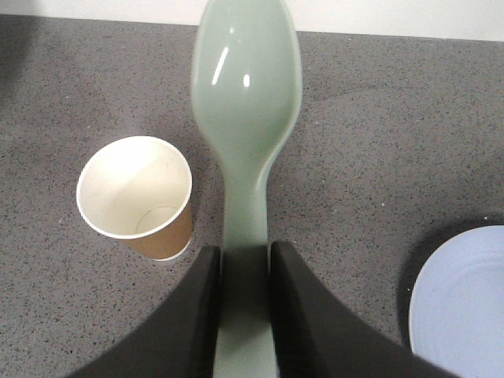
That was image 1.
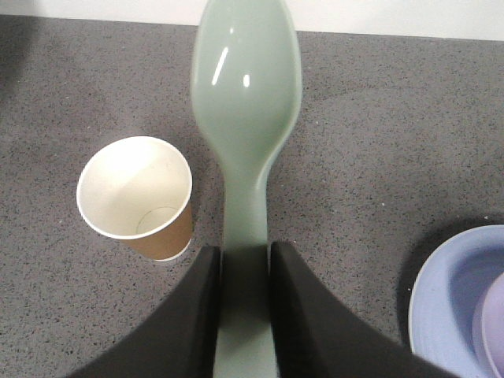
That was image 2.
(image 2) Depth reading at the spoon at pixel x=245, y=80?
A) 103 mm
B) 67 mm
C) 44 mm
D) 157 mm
D) 157 mm
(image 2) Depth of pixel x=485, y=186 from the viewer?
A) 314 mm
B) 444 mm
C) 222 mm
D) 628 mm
B) 444 mm
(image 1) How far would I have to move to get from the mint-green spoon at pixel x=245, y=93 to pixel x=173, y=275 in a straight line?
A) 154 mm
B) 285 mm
B) 285 mm
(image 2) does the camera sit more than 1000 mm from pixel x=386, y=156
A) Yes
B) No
B) No
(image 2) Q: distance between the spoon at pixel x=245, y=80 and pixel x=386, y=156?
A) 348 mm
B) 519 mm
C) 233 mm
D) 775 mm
A) 348 mm
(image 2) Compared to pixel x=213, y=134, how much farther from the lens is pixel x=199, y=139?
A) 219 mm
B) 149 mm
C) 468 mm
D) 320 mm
D) 320 mm
